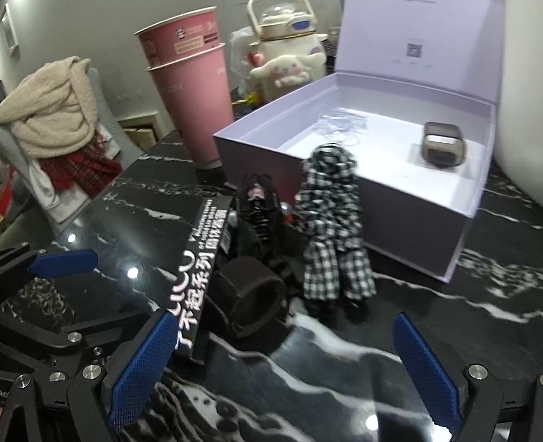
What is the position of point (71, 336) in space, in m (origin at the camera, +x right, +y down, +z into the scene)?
(-0.090, 0.050, 0.094)

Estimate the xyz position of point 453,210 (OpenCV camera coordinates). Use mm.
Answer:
(98, -7, 129)

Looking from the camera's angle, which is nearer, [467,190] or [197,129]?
[467,190]

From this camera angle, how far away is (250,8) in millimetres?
306

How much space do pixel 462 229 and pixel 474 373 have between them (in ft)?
0.30

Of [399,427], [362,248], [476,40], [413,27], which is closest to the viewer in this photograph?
[399,427]

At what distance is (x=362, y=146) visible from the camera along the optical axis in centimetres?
29.3

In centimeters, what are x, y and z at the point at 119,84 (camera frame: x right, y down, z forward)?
(-59.2, -52.8, 88.6)

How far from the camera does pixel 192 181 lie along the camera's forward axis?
310mm

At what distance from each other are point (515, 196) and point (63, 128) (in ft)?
3.46

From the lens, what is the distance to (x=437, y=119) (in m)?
0.29

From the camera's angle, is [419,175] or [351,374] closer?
[351,374]

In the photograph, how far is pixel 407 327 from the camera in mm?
95

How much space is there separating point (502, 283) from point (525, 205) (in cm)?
11.1

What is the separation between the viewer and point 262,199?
0.18m

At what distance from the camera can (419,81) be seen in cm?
27.9

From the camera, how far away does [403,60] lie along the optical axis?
0.28 m

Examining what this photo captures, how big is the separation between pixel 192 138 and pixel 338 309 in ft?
0.76

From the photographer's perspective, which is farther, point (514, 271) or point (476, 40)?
point (476, 40)

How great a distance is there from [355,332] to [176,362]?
114 mm

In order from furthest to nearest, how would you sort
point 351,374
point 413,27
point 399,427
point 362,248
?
point 413,27 > point 362,248 > point 351,374 > point 399,427

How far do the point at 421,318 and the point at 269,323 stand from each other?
0.10 meters

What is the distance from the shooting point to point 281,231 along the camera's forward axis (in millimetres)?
180
